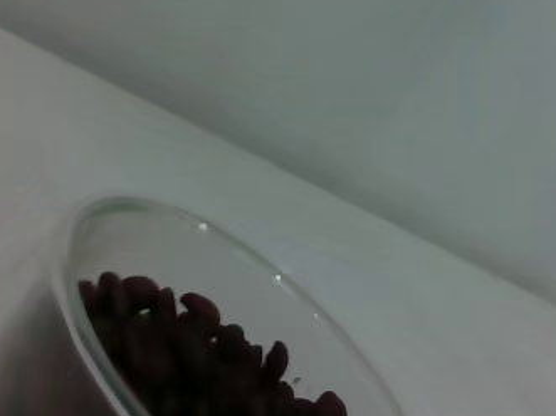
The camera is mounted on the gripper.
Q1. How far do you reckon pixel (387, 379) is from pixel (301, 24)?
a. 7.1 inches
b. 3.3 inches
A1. a.

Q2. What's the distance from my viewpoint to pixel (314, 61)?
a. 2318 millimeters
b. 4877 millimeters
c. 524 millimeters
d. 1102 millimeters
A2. c.

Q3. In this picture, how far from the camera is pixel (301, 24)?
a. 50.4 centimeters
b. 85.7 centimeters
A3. a.

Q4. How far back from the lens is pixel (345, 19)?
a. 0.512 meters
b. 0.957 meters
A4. a.

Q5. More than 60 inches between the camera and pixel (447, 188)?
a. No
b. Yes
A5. a.

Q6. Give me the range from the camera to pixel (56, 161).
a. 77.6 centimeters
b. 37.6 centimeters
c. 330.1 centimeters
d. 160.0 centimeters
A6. b.

